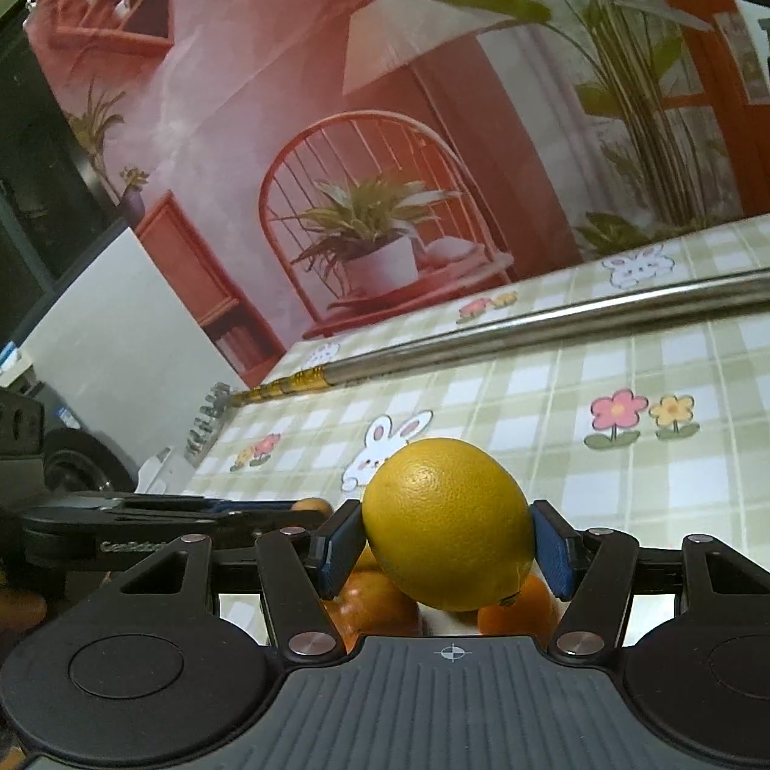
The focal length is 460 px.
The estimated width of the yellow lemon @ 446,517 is 4.5 cm.
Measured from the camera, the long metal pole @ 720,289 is 30.0 cm away.
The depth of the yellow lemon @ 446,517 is 11.5 cm.
